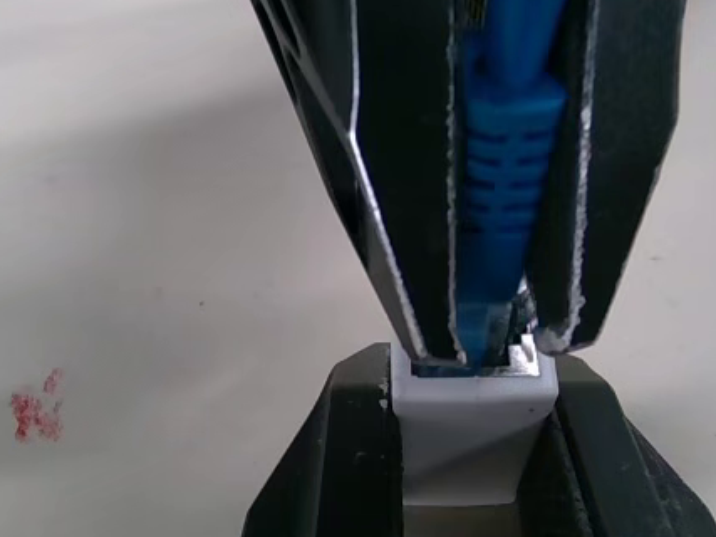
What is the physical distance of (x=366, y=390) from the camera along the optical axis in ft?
0.25

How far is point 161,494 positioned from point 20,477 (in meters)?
0.02

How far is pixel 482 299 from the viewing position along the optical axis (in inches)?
2.59

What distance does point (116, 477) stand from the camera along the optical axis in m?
0.10

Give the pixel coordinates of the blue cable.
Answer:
(515, 165)

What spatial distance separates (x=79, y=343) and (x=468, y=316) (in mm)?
79

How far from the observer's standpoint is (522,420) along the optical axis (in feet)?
0.25

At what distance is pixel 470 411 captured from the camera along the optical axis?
2.89 inches

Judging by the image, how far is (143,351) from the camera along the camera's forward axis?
11.6 cm

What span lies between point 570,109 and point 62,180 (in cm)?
12.2

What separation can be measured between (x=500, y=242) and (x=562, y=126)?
0.039 ft

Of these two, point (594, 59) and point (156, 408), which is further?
point (156, 408)

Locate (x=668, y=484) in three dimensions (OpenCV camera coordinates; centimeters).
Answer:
(3.2, 2.2, 6.5)

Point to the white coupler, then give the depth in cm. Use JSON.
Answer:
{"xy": [473, 423], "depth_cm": 7.5}

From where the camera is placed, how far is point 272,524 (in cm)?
6.4

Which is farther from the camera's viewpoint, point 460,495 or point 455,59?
point 460,495

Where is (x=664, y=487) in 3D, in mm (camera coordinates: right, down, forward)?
(31, 22, 65)

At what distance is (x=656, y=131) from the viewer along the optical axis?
55 millimetres

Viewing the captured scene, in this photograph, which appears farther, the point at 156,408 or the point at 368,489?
the point at 156,408
